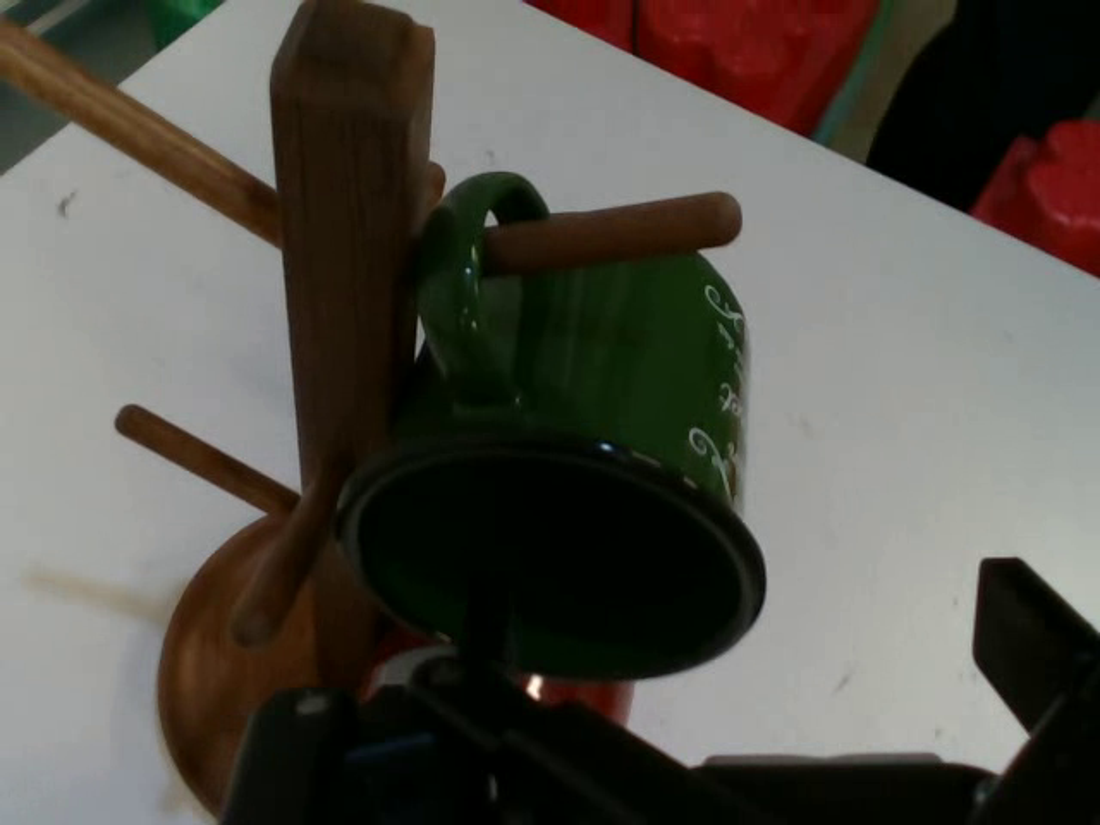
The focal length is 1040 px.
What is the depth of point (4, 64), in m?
0.181
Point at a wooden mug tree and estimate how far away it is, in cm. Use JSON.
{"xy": [272, 617], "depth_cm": 20.4}
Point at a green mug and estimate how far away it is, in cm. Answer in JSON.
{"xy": [556, 488], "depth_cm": 25.4}
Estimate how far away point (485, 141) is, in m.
0.622
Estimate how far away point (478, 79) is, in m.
0.652
